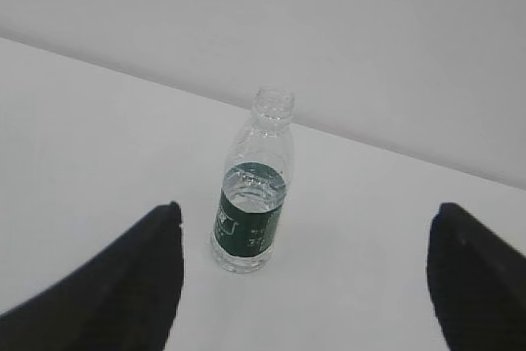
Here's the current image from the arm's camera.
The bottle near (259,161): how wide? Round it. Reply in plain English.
I'd put it at 2 inches.

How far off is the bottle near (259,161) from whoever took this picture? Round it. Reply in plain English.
15 inches, roughly.

